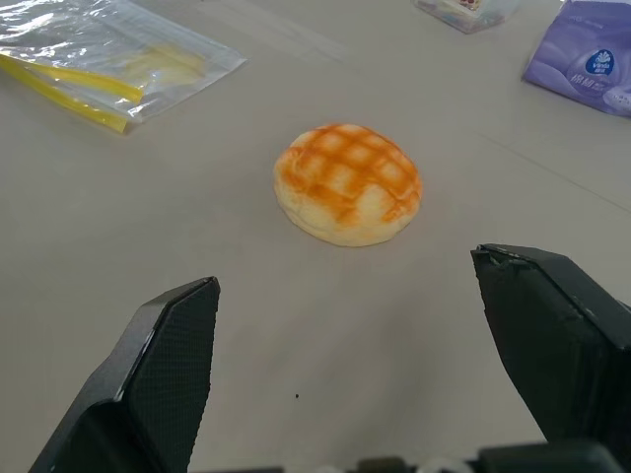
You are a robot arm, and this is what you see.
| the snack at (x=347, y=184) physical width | 85 millimetres |
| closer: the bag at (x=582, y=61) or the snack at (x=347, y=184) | the snack |
